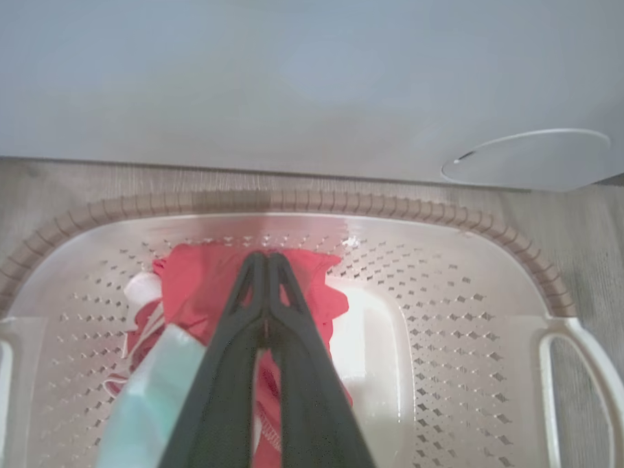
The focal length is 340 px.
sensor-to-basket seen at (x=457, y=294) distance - 23.1 cm.
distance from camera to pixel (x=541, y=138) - 22.6 cm.
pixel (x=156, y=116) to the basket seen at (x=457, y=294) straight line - 21.9 cm.
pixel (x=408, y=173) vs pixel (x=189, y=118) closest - Pixel (x=189, y=118).
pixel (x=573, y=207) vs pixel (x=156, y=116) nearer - Pixel (x=156, y=116).
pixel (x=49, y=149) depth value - 22.8 cm.
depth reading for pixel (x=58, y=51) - 13.5 cm.
